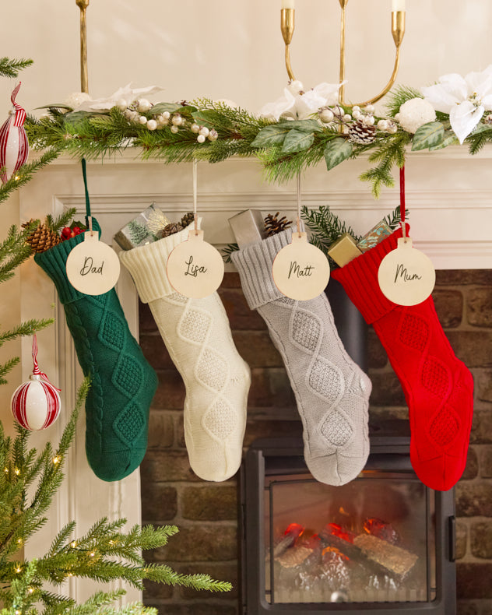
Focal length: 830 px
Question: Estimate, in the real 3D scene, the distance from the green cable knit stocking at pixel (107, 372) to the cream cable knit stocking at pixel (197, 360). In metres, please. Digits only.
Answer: 0.16

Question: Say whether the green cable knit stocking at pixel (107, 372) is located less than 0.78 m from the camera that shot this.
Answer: no

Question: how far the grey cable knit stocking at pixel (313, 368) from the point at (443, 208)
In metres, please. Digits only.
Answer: 0.39

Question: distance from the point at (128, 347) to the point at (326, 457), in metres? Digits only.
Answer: 0.41

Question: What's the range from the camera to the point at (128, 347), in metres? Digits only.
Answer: 1.48

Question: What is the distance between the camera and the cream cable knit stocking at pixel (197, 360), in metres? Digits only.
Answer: 1.48

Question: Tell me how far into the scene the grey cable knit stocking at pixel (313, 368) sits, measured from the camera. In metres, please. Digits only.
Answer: 1.48

